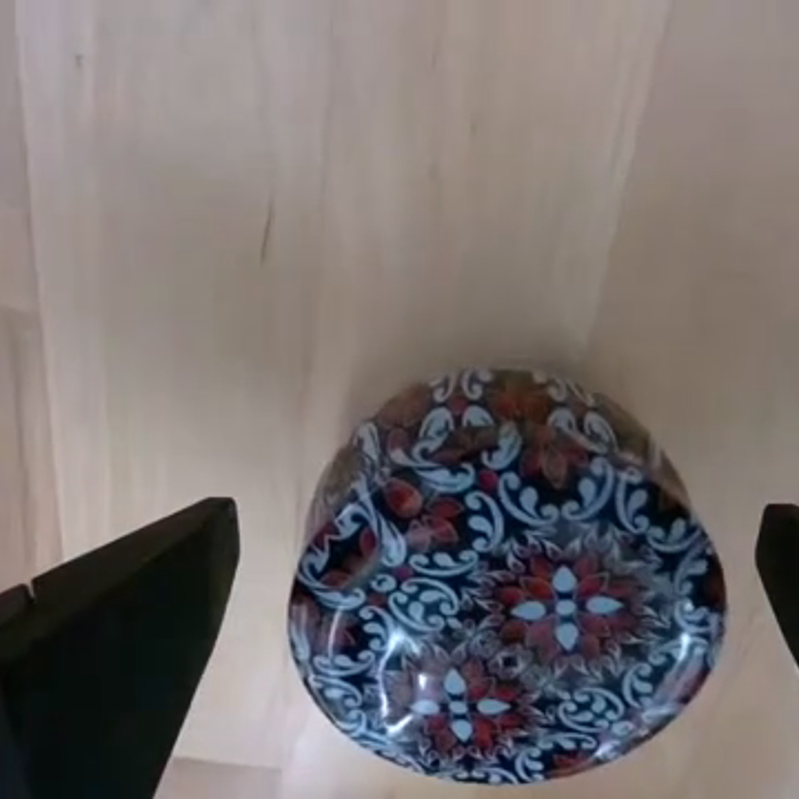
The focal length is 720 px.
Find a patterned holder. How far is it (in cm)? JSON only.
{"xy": [507, 600], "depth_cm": 9.7}
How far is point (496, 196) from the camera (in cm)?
11.3
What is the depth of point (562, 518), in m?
0.091
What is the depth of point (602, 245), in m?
0.116
